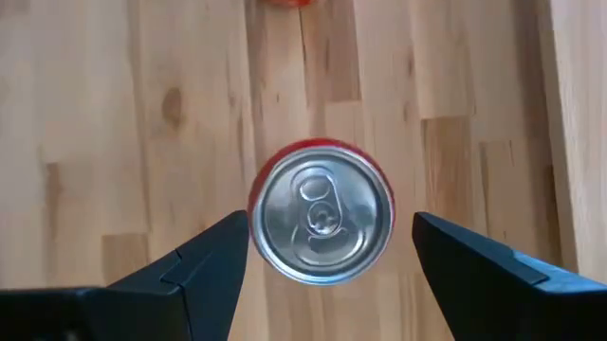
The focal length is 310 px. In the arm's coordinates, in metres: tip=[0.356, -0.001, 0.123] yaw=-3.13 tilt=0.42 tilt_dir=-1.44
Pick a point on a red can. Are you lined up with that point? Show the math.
Red can: at (321, 213)
Where the gripper would land: (338, 221)
Gap right in the image ≈ -0.006 m
Gap up in the image ≈ 0.003 m
Image right, in the arm's axes = (cos(yaw), sin(yaw)) = (cos(-3.13), sin(-3.13)) = (-1.000, -0.012)
Image up, in the arm's axes = (-sin(yaw), cos(yaw)) = (0.012, -1.000)
Move = gap right × image right + gap up × image up = -0.006 × (-1.000, -0.012) + 0.003 × (0.012, -1.000) = (0.006, -0.003) m
New position = tip + move = (0.356, -0.001) + (0.006, -0.003) = (0.362, -0.004) m
Length of the move = √(0.006² + (-0.003)²) = 0.007 m
Lined up (within 0.02 m)? 0.007 < 0.02, so yes
